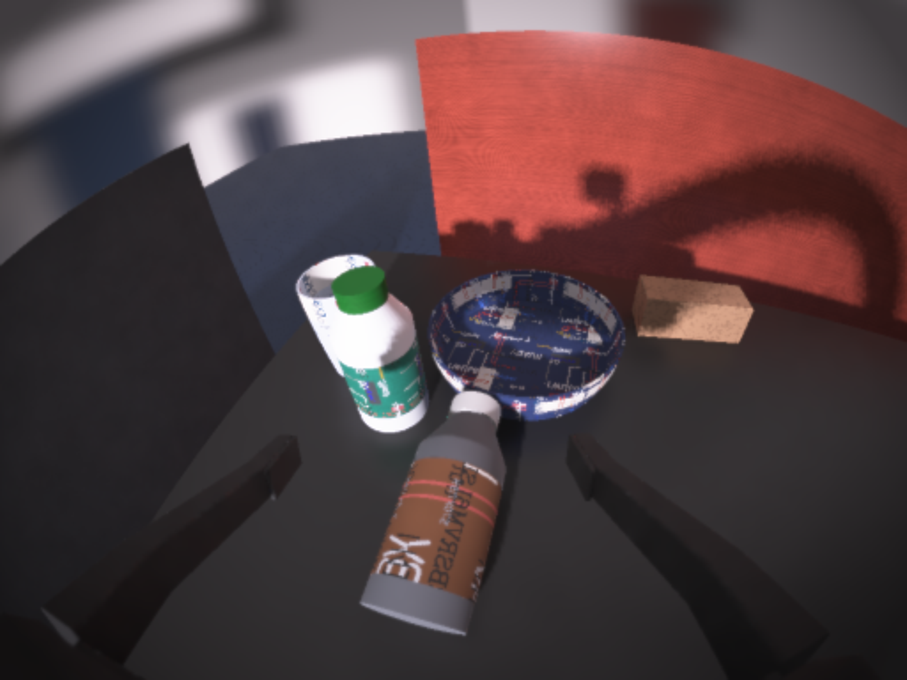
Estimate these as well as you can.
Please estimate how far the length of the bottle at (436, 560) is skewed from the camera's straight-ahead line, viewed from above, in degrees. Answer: 19
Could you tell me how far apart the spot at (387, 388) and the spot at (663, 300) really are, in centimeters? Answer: 22
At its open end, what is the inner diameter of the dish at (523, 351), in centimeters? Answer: 14
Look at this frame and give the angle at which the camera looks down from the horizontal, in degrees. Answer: 42
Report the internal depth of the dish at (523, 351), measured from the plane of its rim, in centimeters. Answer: 3
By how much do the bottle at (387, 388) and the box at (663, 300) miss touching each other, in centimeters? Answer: 18
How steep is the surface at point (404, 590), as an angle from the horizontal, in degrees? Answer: 4
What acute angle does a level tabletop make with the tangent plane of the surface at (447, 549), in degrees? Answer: 24
